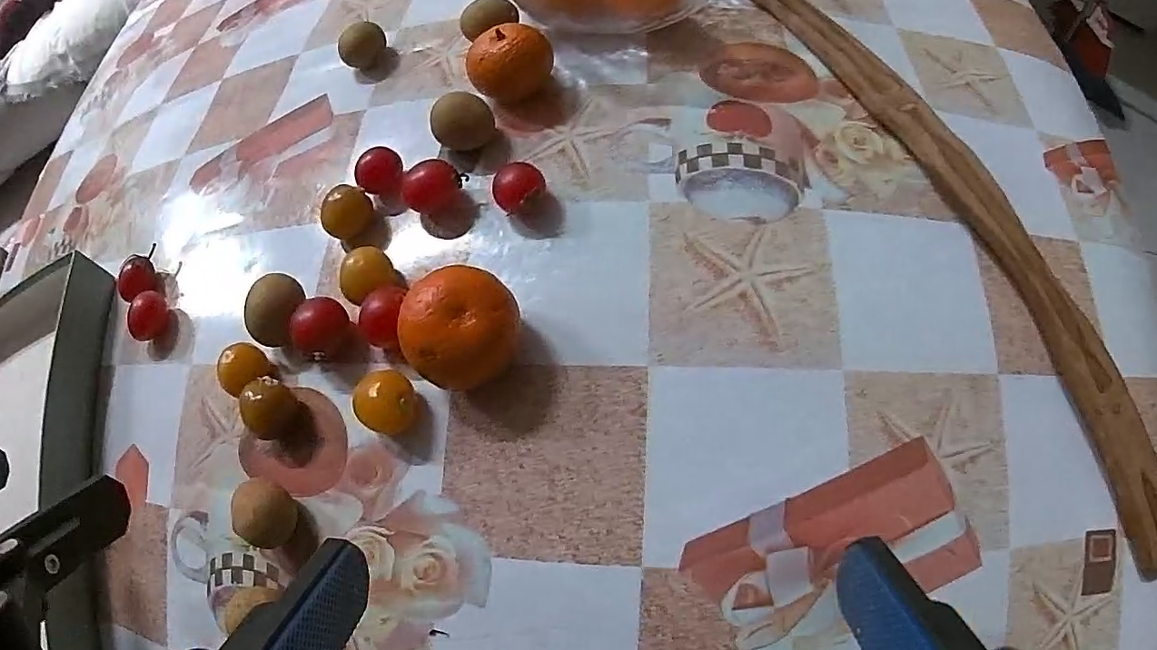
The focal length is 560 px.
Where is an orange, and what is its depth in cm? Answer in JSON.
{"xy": [459, 317], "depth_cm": 16.0}
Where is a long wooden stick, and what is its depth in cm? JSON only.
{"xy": [1000, 234], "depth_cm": 17.1}
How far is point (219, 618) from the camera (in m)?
0.17
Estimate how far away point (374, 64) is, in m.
0.24
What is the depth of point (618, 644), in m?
0.16
